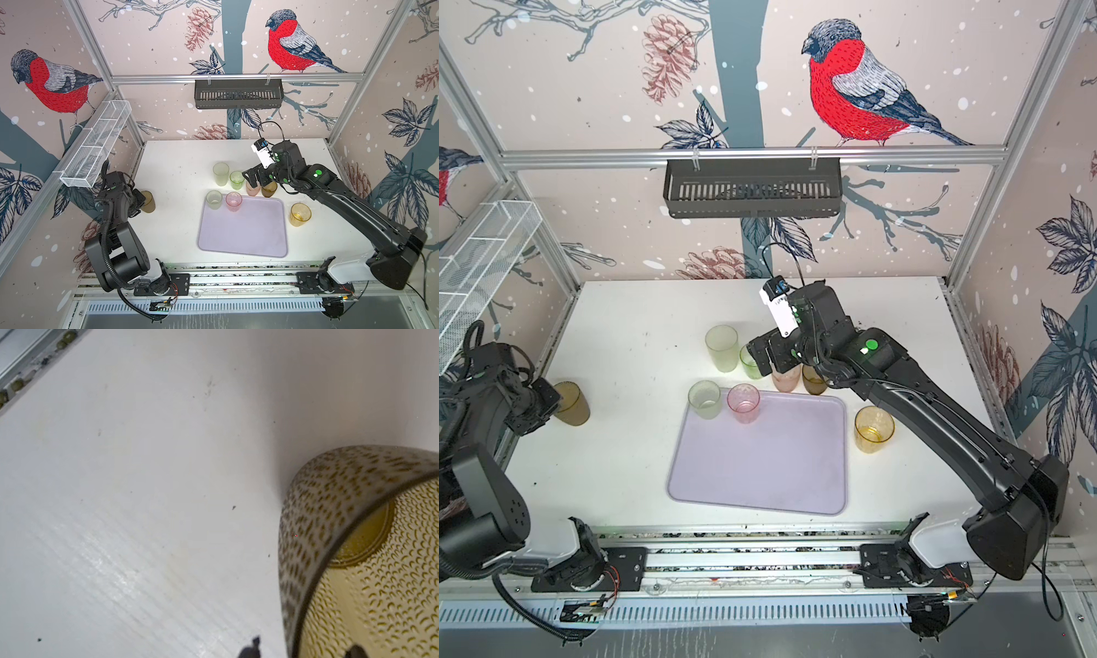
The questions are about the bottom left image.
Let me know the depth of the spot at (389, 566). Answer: 6.2 in
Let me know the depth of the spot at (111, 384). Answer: 6.5 in
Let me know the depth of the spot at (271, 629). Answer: 7.5 in
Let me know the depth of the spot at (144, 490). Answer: 6.9 in
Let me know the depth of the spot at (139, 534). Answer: 7.1 in
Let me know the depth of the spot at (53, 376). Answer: 6.5 in
